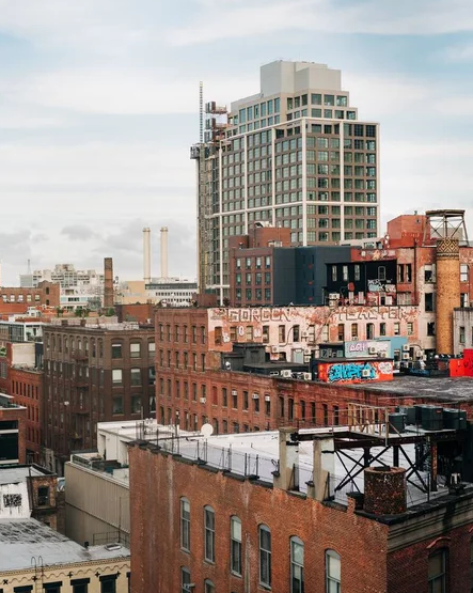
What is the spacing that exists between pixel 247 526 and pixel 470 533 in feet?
29.7

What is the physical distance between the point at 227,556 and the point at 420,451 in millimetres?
9363

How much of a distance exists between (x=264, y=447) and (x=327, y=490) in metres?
14.7

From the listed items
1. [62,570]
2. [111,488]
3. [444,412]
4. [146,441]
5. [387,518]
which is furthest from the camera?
[111,488]

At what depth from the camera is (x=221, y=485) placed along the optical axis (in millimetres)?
41707

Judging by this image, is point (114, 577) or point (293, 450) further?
point (114, 577)

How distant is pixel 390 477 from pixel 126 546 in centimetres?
4154

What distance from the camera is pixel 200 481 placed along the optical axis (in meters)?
43.5

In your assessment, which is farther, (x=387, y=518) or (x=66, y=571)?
(x=66, y=571)

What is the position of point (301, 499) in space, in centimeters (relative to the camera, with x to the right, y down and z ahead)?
(242, 754, 3633)

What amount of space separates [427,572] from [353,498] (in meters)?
3.75

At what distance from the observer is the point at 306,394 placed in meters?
79.6

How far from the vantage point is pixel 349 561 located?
111 feet

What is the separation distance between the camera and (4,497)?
76847mm

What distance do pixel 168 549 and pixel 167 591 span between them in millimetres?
2210

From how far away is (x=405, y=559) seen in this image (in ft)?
108

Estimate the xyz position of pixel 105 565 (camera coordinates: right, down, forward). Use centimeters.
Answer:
(-821, 1682, 6101)

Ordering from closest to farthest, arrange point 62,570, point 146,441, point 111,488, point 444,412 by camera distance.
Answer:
point 444,412 < point 146,441 < point 62,570 < point 111,488

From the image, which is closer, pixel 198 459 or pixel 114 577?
pixel 198 459

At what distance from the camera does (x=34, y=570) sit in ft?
191

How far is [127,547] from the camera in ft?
223

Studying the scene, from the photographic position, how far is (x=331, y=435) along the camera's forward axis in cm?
3603

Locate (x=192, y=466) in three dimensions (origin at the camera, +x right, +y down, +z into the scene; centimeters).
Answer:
(-197, 765, 4404)
